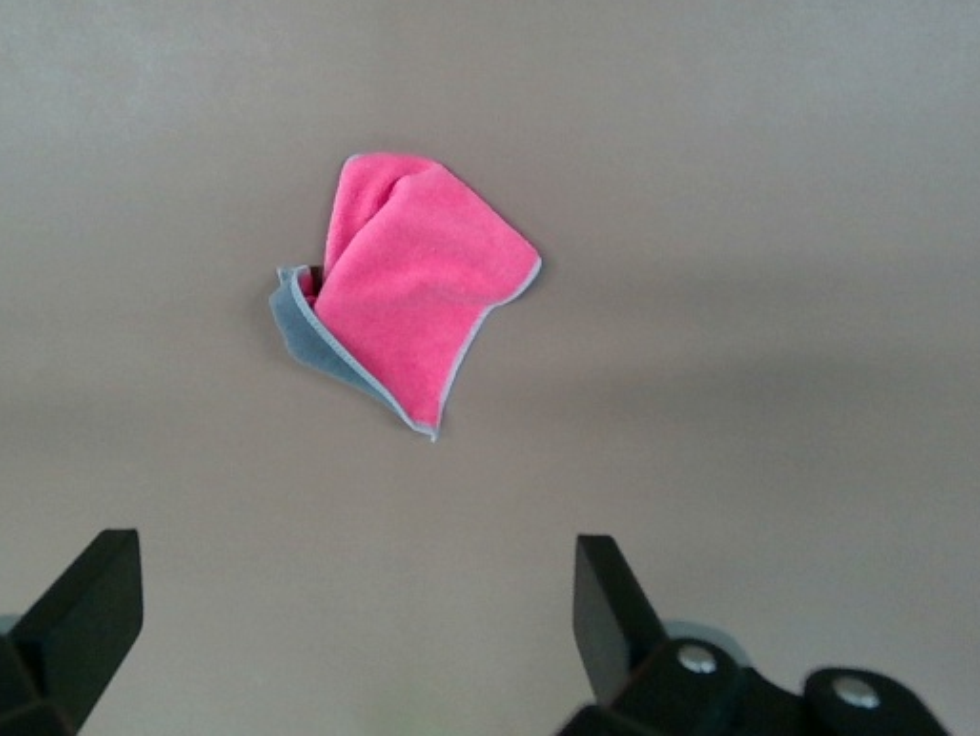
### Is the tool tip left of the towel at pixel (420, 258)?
Yes

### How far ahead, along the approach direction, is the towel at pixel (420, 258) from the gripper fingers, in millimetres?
373 mm

